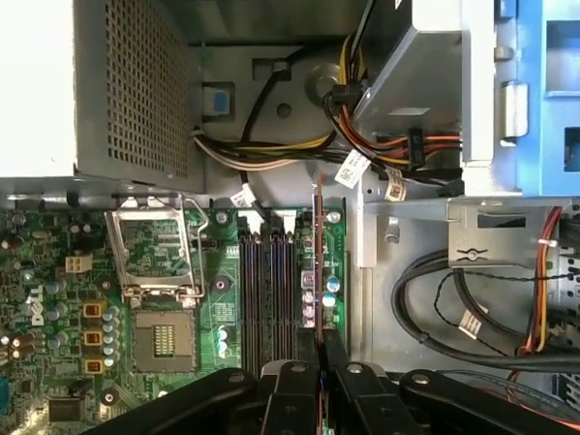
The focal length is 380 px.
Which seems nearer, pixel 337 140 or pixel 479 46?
pixel 479 46

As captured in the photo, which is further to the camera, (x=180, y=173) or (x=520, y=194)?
(x=180, y=173)

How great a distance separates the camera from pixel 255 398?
104 mm

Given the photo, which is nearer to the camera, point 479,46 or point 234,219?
point 479,46

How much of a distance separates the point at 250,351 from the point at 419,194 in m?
0.148

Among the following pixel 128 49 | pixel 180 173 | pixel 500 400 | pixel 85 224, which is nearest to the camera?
pixel 500 400

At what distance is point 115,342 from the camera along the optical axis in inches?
9.79

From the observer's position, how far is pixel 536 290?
19.7cm

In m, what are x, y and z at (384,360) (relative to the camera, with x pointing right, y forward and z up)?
(0.066, 0.264, -0.100)

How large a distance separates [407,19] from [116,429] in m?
0.125

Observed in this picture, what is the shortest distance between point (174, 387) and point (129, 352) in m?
0.038

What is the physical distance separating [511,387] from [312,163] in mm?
178

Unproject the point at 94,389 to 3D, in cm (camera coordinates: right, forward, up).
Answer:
(-13.0, 25.1, -11.5)

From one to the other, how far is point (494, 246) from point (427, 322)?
0.084 m

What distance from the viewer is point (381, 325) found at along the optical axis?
26.3cm

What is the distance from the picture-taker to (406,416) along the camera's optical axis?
0.275ft

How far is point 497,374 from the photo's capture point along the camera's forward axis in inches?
10.03

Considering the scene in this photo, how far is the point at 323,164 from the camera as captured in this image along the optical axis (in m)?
0.257

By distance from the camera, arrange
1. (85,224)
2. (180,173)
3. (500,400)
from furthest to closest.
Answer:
(85,224) → (180,173) → (500,400)

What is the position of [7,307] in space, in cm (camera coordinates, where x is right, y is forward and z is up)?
(-18.7, 25.0, -5.9)

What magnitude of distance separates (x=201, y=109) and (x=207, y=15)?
0.200ft

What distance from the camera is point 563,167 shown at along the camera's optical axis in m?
0.092

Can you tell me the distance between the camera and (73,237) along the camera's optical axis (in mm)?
247
